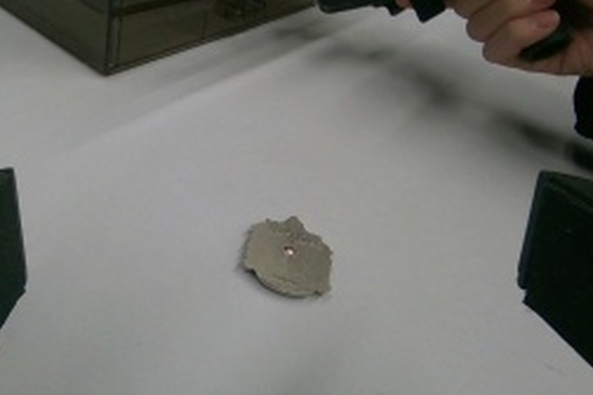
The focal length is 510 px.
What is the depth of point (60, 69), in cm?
27.8
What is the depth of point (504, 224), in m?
0.249
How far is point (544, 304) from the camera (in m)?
0.084
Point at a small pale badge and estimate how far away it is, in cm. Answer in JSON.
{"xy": [285, 252], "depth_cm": 20.0}
